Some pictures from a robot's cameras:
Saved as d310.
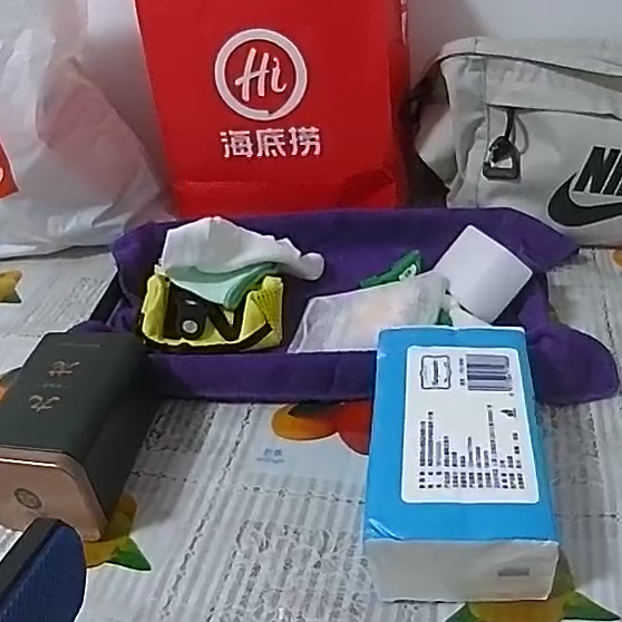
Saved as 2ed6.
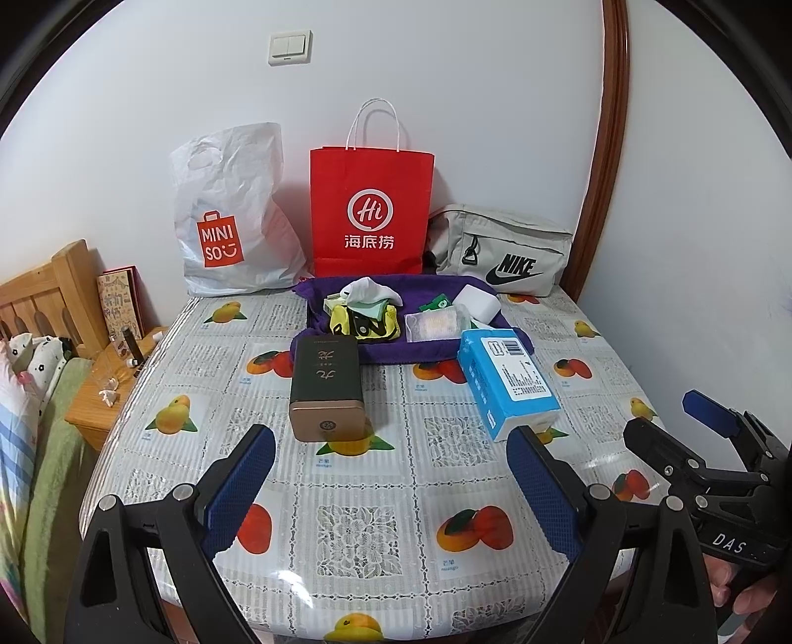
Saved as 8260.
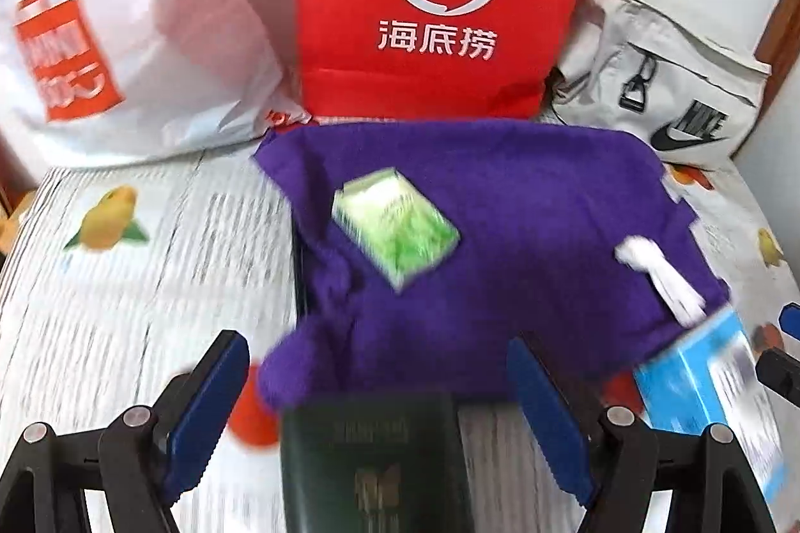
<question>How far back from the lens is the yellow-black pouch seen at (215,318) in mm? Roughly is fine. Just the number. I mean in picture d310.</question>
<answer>495</answer>
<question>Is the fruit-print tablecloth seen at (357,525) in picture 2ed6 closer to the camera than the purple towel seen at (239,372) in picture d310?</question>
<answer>Yes.</answer>
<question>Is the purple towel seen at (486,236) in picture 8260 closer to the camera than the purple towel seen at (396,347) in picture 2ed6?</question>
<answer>Yes.</answer>
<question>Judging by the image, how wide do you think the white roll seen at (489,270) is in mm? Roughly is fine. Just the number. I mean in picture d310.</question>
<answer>50</answer>
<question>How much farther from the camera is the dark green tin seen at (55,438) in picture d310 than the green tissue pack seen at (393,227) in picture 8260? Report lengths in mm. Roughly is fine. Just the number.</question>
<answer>96</answer>
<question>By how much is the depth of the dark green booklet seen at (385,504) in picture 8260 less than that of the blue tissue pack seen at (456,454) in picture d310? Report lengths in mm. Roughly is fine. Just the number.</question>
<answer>199</answer>
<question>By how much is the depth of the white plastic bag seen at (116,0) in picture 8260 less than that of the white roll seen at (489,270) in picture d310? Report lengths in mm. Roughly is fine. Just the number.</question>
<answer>306</answer>
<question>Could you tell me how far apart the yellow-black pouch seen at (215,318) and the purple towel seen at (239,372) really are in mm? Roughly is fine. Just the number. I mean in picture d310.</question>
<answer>75</answer>
